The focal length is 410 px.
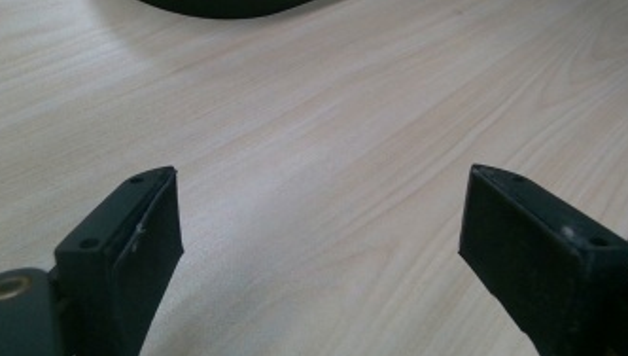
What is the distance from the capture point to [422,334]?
0.512 feet

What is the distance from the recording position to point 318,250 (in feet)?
0.527

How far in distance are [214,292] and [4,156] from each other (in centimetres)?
9.3

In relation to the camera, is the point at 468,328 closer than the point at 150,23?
Yes

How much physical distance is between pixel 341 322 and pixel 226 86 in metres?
0.114

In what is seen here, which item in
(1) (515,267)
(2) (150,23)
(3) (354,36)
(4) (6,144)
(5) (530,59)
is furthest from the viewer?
(5) (530,59)

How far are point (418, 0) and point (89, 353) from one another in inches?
10.60

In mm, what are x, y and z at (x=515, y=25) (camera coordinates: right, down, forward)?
(135, -103, 284)

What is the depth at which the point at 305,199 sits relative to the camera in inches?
6.71

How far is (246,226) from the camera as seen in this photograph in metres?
0.157

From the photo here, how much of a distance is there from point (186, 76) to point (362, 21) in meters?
0.113

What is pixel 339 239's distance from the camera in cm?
16.5

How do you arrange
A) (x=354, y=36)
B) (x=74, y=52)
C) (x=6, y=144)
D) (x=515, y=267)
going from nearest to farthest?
(x=515, y=267)
(x=6, y=144)
(x=74, y=52)
(x=354, y=36)

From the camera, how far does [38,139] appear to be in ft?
0.492

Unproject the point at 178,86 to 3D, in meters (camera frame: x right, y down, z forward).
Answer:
(-0.061, -0.042, 0.181)

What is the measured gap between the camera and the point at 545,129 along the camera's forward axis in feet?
0.771

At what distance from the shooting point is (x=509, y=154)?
0.217 m

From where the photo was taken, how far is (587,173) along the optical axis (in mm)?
226

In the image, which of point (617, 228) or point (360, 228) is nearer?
point (360, 228)

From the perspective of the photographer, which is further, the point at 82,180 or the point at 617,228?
the point at 617,228

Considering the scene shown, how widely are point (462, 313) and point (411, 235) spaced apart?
0.114 ft

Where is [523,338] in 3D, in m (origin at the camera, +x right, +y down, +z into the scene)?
(0.080, 0.062, 0.167)

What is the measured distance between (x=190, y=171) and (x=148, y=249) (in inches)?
3.39
